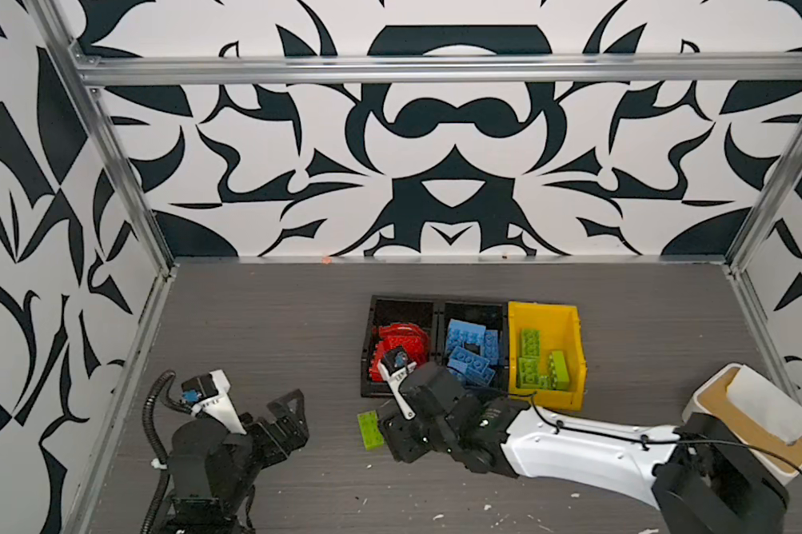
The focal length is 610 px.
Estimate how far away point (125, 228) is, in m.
1.157
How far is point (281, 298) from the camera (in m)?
1.239
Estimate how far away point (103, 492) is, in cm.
95.5
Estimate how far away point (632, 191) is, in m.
1.173
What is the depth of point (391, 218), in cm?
120.6
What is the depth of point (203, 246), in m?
1.261
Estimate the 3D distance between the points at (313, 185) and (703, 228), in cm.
78.4
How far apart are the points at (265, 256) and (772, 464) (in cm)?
99.9
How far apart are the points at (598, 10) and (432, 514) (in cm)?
79.4
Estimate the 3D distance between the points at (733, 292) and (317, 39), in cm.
93.0
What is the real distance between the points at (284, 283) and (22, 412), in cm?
52.4
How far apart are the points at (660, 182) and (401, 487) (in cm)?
75.1
